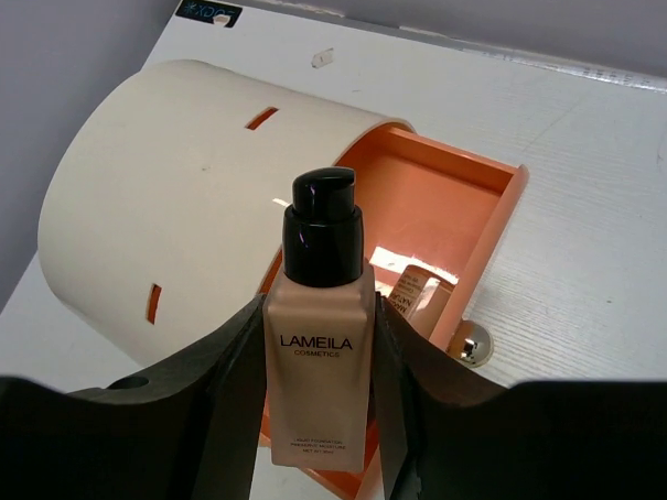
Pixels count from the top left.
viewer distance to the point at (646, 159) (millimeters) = 399
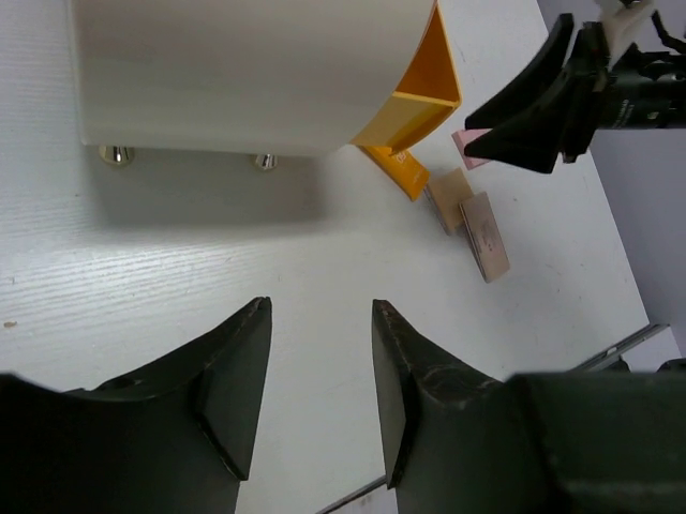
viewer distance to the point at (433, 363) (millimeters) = 87
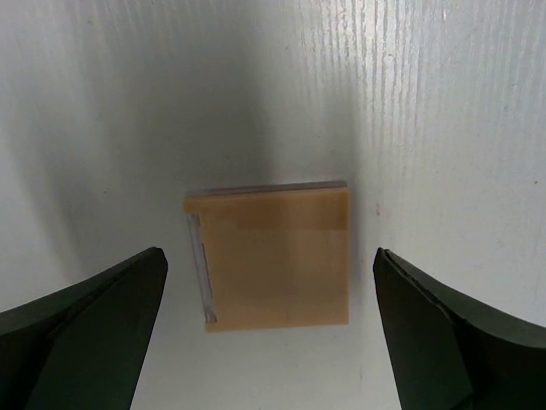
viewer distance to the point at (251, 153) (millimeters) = 158
